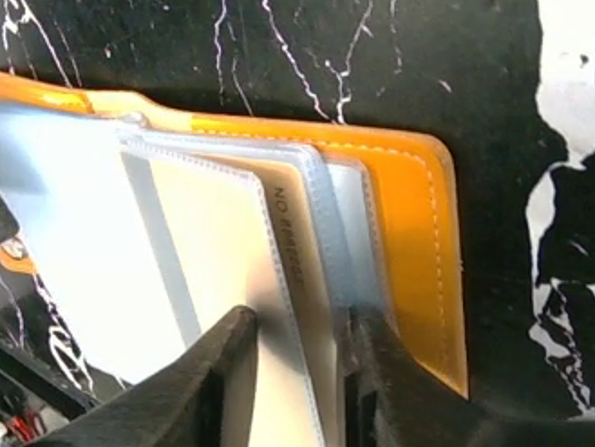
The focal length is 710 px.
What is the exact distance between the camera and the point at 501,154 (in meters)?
0.114

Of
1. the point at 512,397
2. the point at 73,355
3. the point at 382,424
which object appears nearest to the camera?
the point at 382,424

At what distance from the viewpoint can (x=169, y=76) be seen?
16.1 centimetres

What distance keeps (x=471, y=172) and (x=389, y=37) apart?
0.026 m

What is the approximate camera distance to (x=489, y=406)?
0.478 ft

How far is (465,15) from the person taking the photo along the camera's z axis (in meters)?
0.107

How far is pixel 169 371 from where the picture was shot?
103 mm

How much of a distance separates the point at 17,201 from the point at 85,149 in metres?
0.052

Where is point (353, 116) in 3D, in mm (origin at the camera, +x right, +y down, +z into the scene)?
(10, -20, 131)

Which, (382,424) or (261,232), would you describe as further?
(261,232)

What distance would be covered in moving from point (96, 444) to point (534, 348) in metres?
0.085

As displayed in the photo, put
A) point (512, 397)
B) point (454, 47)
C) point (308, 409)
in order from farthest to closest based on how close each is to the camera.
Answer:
point (308, 409), point (512, 397), point (454, 47)

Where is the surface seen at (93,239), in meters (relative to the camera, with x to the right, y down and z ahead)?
(-0.055, 0.004, 0.195)

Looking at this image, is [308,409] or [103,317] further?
[103,317]

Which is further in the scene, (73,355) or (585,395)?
(73,355)

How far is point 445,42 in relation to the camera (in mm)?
111

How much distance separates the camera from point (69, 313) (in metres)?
0.231

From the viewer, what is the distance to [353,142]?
0.130 metres

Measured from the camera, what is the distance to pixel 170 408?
88 mm

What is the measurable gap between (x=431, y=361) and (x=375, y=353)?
0.037m

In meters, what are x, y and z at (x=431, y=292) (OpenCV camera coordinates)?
(0.025, 0.013, 0.133)

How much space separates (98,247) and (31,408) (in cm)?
20.5
